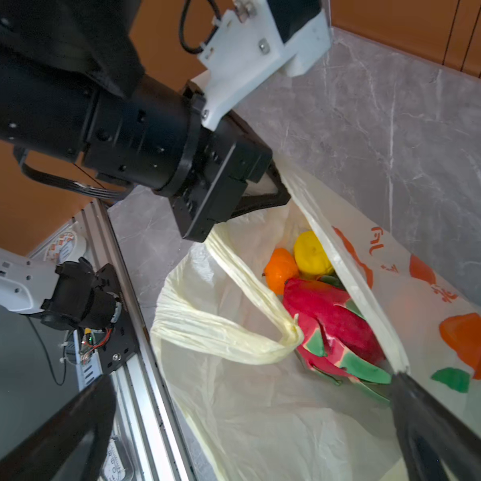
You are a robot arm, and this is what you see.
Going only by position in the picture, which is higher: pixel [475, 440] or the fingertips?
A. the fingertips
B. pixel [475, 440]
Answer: A
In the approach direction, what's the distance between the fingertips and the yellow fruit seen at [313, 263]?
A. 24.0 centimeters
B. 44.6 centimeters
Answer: A
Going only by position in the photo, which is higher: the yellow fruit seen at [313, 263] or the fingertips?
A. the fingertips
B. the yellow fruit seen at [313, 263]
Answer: B
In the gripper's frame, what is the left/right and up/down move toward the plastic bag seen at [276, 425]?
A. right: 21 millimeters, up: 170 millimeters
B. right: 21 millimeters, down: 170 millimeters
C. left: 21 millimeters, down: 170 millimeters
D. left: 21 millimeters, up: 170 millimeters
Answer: B
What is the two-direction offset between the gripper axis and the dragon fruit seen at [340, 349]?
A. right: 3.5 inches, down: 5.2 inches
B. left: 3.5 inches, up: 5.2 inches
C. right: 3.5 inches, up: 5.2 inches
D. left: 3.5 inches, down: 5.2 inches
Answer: A
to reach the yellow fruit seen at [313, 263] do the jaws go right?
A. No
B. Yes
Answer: B
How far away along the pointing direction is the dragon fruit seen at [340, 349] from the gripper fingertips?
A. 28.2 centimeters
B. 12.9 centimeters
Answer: B
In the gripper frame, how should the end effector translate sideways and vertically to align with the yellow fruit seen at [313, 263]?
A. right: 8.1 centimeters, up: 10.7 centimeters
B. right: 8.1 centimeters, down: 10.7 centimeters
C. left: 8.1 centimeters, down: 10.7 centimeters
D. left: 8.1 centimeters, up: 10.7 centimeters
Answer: B
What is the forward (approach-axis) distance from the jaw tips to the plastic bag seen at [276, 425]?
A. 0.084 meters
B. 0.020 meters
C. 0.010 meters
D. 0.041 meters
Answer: A
